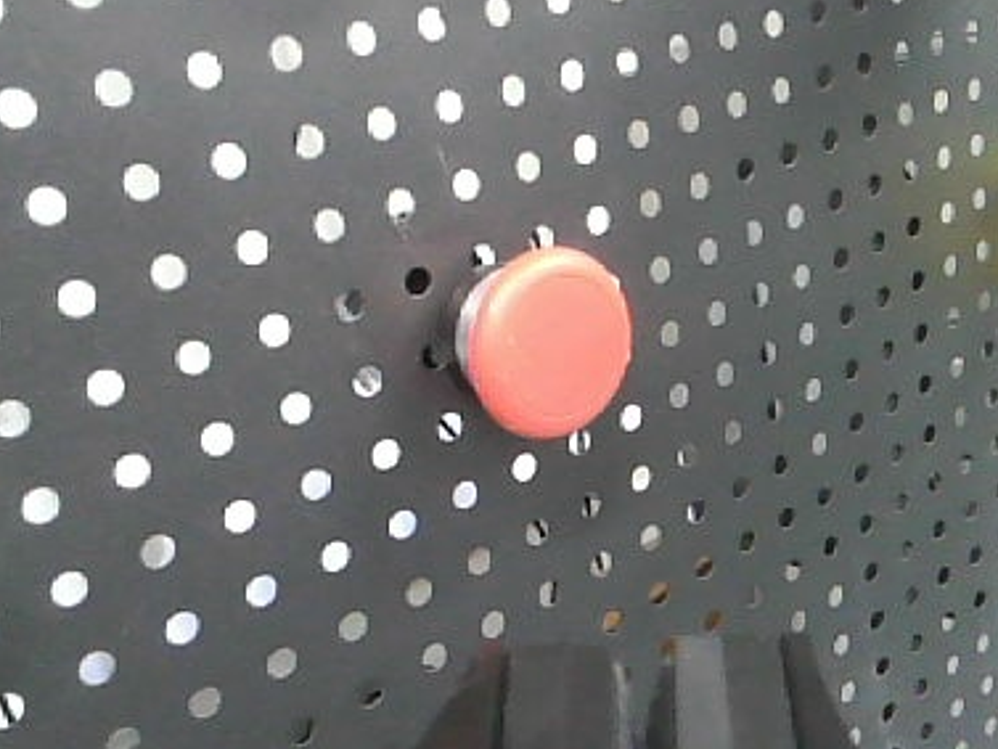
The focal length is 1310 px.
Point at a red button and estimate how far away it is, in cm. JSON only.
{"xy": [544, 324], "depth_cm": 25.2}
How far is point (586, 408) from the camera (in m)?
0.26
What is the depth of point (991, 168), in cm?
39.1
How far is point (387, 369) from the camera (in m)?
0.27
